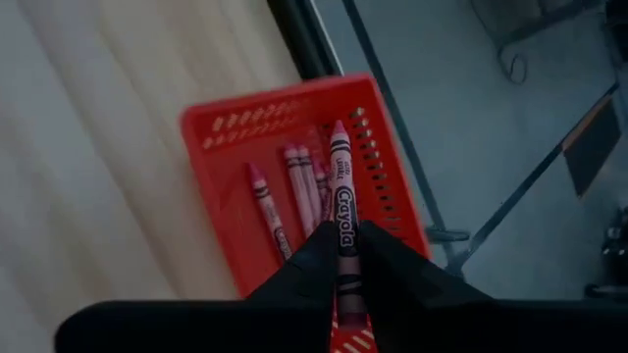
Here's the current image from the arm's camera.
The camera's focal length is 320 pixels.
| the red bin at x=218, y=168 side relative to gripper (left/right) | left |
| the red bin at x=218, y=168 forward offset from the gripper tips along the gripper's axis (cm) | 8.7 |
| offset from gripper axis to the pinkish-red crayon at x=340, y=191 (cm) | left by 0.2; up by 1.3 |
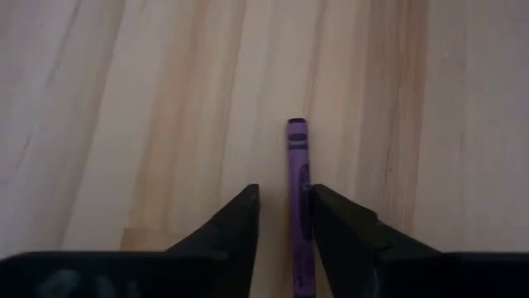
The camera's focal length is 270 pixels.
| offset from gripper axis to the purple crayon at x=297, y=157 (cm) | right by 0.2; up by 1.9 |
